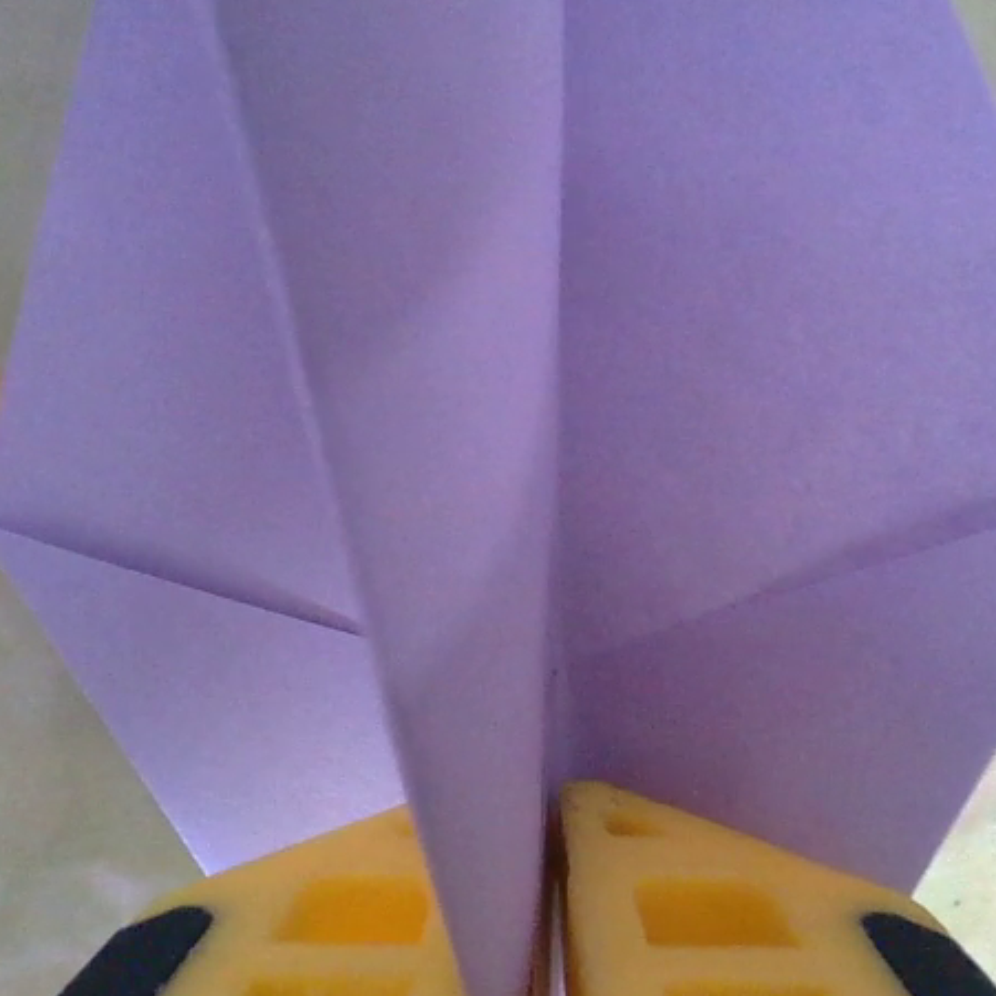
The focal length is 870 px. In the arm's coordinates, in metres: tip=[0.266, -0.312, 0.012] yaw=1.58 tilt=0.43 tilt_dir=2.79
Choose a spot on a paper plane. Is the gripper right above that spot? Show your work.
Paper plane: pixel (701, 367)
Spot straight below the gripper: (533, 769)
Error right in the picture: about 0.015 m
Error up in the picture: about 0.043 m
Picture right, in the arm's axes = (cos(yaw), sin(yaw)) = (cos(1.58), sin(1.58)) = (-0.009, 1.000)
Picture up, in the arm's axes = (-sin(yaw), cos(yaw)) = (-1.000, -0.009)
Move = error right * picture right + error up * picture up = 0.015 * (-0.009, 1.000) + 0.043 * (-1.000, -0.009) = (-0.043, 0.015) m
Goal = tip + move = (0.266, -0.312) + (-0.043, 0.015) = (0.223, -0.297) m
Distance to move = sqrt((-0.043)^2 + 0.015^2) = 0.046 m
Lined up (within 0.02 m)? 0.046 >= 0.02, so no
